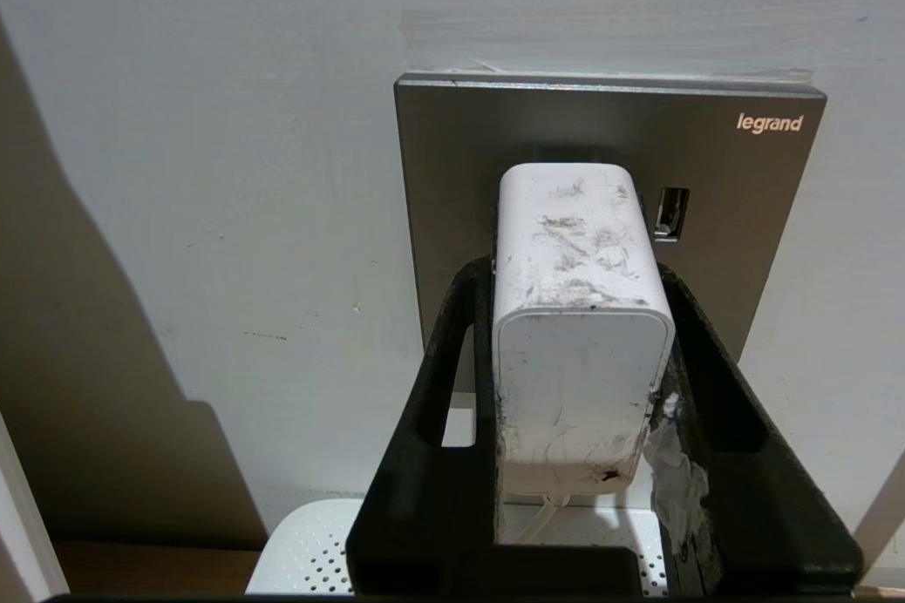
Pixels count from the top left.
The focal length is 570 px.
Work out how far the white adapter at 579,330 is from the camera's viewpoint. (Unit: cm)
9.3 centimetres
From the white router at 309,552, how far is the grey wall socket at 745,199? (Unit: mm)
194 millimetres
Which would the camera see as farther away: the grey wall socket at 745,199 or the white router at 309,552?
the white router
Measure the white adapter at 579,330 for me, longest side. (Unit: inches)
2.8 inches
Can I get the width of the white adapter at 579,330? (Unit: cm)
3.0 centimetres
